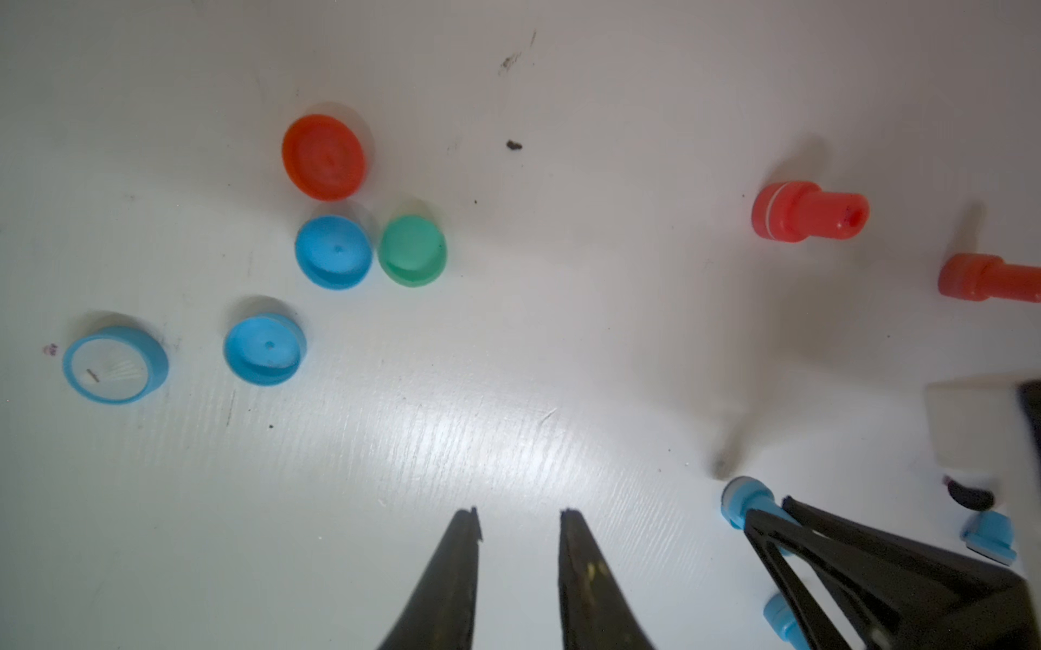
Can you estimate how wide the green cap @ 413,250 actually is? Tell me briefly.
The green cap @ 413,250: about 0.026 m.
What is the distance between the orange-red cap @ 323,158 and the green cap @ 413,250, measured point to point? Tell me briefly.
Close to 0.043 m.
